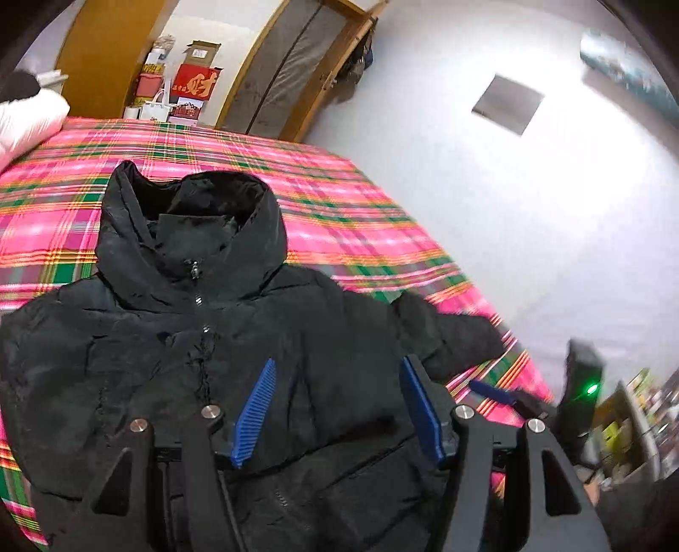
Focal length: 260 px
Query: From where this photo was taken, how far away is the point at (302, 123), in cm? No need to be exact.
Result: 181 cm.
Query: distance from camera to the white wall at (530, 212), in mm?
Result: 991 mm.
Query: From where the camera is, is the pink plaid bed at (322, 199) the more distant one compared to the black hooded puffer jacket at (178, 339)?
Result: Yes.
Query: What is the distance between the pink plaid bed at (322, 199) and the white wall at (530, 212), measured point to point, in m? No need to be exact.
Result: 1.05 m.
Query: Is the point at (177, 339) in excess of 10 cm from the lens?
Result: Yes.
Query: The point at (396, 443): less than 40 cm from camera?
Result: Yes.
